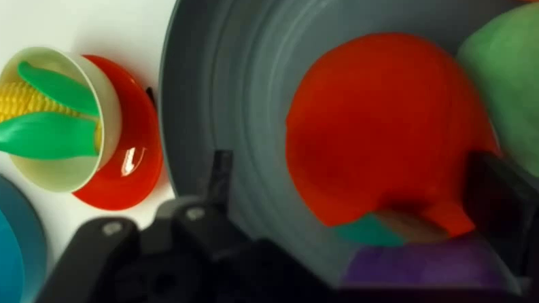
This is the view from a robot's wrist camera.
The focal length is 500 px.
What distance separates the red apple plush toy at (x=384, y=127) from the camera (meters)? It's roughly 0.159 meters from the lens.
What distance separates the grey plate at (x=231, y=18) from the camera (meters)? It's roughly 0.245 meters from the lens.
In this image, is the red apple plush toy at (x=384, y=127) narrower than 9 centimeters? Yes
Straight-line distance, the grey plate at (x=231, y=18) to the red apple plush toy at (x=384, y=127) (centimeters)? It's about 11.2 centimeters.
